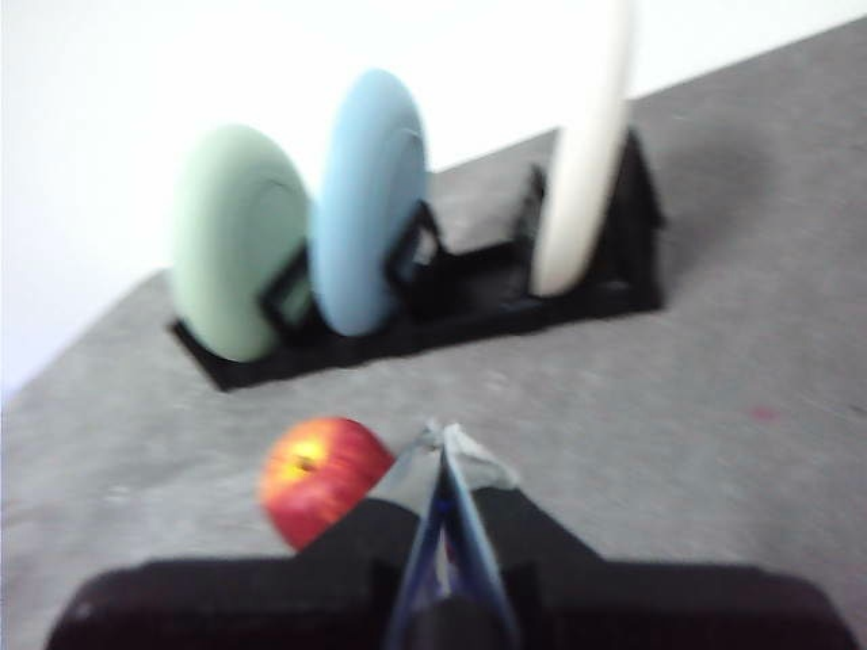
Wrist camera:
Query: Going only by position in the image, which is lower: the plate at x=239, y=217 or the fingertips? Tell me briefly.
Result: In the image, the fingertips appear lower than the plate at x=239, y=217.
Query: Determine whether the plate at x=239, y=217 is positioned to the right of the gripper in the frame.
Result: no
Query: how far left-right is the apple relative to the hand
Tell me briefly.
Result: About 58 mm left.
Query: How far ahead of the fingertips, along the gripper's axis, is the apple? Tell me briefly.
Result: Something like 145 mm.
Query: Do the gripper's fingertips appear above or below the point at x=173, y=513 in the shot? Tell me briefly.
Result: The gripper's fingertips appear above the point at x=173, y=513 in the shot.
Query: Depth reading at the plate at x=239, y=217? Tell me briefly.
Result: Looks like 472 mm.
